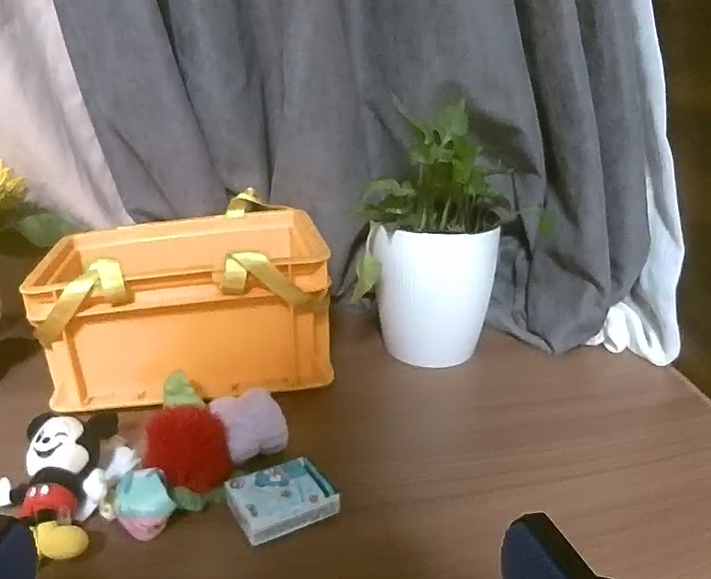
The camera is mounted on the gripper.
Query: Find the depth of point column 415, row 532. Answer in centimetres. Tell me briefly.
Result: Around 38.6 cm.
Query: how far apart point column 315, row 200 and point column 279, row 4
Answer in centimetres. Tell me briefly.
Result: Close to 24.4 cm.
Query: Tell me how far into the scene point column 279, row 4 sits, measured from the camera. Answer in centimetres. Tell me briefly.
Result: Maybe 60.8 cm.
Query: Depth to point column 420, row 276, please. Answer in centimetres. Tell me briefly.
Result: Depth: 55.7 cm.
